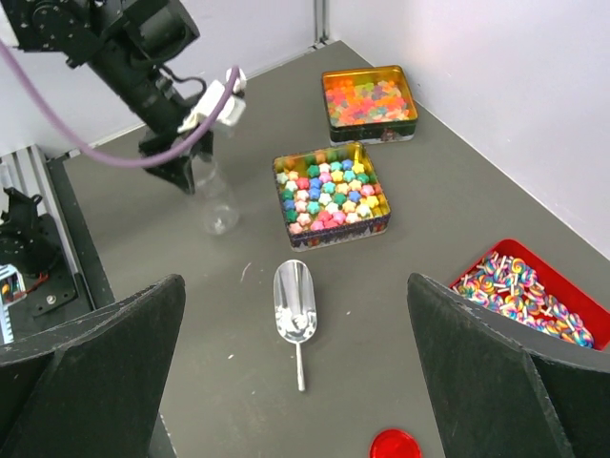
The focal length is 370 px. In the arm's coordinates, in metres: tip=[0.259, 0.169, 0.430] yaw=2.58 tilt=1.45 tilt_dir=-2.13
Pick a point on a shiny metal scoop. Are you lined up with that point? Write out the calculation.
Shiny metal scoop: at (293, 283)
Going straight down, the gripper lands at: (304, 415)
Offset right in the image ≈ -0.016 m
Offset up in the image ≈ 0.167 m
Image right, in the arm's axes = (cos(yaw), sin(yaw)) = (cos(2.58), sin(2.58)) = (-0.846, 0.533)
Image up, in the arm's axes = (-sin(yaw), cos(yaw)) = (-0.533, -0.846)
Move = offset right * image right + offset up * image up = -0.016 * (-0.846, 0.533) + 0.167 * (-0.533, -0.846) = (-0.075, -0.150) m
Goal = tip + move = (0.259, 0.169) + (-0.075, -0.150) = (0.184, 0.019) m
Length of the move = sqrt((-0.075)^2 + (-0.150)^2) = 0.168 m
Lined up (within 0.02 m)? 0.168 >= 0.02, so no
